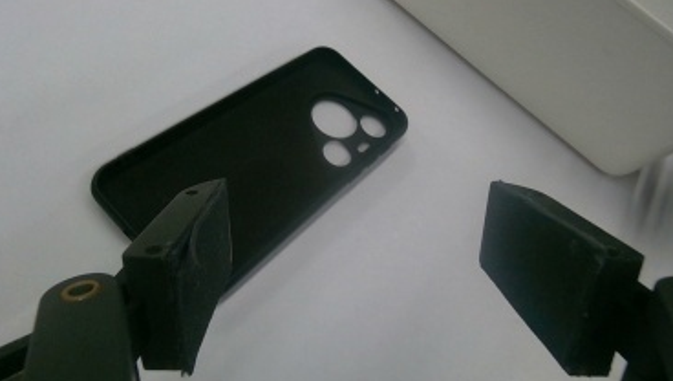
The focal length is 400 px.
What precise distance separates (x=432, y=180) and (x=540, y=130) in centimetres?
12.2

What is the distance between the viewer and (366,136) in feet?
0.795

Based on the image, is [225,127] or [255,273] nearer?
[255,273]

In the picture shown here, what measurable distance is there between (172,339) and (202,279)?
0.013 m

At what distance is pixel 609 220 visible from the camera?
0.289 m

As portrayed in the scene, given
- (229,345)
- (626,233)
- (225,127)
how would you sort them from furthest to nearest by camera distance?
(626,233), (225,127), (229,345)

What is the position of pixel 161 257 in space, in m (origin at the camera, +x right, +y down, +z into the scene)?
(-0.030, 0.011, 0.066)

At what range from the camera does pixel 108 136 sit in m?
0.186

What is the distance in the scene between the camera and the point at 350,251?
20.3 centimetres

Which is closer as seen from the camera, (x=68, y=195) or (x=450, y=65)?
(x=68, y=195)

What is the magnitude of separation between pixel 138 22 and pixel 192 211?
0.195m

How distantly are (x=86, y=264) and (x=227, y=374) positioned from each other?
0.073 metres

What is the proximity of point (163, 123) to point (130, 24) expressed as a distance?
0.235 feet

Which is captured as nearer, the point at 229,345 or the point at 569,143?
the point at 229,345

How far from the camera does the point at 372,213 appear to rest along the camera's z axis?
0.219m

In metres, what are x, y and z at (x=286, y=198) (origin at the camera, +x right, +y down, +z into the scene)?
(-0.026, 0.004, 0.203)

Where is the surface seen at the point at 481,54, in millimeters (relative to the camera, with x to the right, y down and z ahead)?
(108, -102, 305)

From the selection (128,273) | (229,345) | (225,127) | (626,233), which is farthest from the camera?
(626,233)

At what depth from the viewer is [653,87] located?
0.835 feet

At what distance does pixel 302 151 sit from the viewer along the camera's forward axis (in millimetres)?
221

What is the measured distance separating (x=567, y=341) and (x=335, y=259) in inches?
5.07

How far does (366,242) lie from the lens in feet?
0.685

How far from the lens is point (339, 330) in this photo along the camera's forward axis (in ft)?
0.593
